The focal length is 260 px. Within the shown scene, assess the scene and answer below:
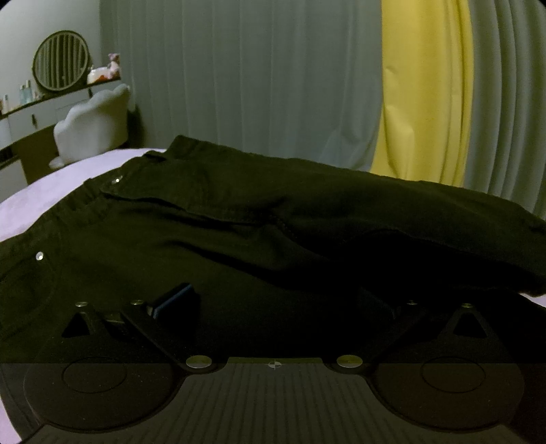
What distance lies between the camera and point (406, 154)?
708 mm

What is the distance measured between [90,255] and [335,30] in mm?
891

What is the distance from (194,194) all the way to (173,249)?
0.167 feet

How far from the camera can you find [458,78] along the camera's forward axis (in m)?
0.56

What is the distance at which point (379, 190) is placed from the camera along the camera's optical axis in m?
0.15

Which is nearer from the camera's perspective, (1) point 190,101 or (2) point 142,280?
(2) point 142,280

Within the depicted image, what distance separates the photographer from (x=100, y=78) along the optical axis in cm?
115.4

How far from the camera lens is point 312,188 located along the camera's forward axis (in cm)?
15.8

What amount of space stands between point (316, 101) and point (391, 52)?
0.32m

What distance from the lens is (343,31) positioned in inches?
24.41

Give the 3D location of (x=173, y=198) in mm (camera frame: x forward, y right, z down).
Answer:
(190, -84, -27)

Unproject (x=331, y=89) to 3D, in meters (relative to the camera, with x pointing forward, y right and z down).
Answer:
(0.738, 0.169, -0.472)

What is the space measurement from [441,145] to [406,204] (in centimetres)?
73.8

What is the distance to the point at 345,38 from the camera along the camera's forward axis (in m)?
0.63

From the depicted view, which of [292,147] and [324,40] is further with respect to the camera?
[292,147]

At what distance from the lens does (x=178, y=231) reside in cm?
17.4

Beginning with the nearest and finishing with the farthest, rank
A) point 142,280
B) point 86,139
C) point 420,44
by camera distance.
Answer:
1. point 142,280
2. point 420,44
3. point 86,139

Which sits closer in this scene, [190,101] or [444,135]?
[444,135]

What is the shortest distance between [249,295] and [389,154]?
0.76m

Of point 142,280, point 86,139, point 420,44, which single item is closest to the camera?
point 142,280

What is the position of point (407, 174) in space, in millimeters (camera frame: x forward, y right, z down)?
(732, 409, -186)

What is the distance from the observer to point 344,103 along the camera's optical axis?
738mm

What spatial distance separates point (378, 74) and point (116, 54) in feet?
5.10
